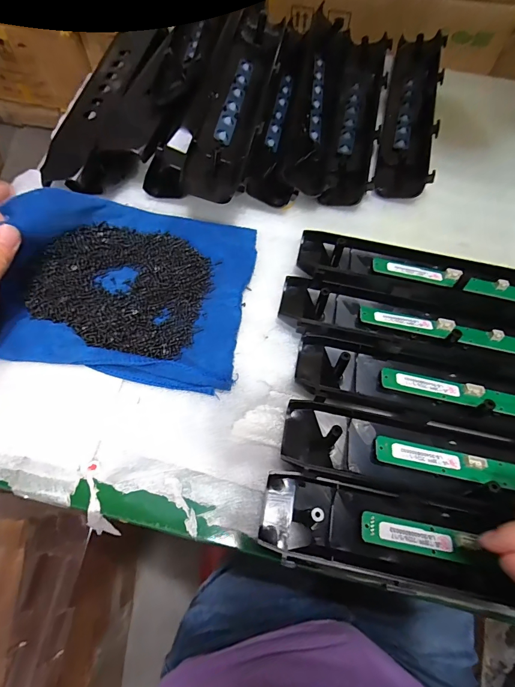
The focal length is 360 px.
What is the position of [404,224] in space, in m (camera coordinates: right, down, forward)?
(0.147, -0.120, 0.358)

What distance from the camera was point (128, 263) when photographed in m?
0.324

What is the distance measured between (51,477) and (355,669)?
304 mm

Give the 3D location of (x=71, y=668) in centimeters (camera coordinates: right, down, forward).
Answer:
(-29.5, 51.3, 56.4)

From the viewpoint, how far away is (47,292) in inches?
11.85

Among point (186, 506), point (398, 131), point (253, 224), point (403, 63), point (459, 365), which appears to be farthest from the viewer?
point (403, 63)

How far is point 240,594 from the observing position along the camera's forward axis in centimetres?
38.7

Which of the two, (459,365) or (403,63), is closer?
(459,365)

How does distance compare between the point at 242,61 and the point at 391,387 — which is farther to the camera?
the point at 242,61

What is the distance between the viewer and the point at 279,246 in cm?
34.0

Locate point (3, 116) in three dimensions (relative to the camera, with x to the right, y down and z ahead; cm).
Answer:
(-100.7, -90.0, 141.3)

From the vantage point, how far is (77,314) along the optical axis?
29.2 cm

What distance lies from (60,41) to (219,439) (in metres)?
1.486

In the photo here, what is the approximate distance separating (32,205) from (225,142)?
0.181m

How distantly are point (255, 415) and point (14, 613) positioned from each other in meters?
0.434

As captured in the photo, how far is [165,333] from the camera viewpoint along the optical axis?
0.970 feet

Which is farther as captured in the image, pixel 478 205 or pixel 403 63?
pixel 403 63

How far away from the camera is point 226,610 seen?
0.378 m

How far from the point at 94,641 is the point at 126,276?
2.282 ft

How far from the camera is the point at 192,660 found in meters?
0.364

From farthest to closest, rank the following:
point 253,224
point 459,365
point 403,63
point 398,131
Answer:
1. point 403,63
2. point 398,131
3. point 253,224
4. point 459,365

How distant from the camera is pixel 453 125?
404 mm

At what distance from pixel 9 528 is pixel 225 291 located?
43.9 cm
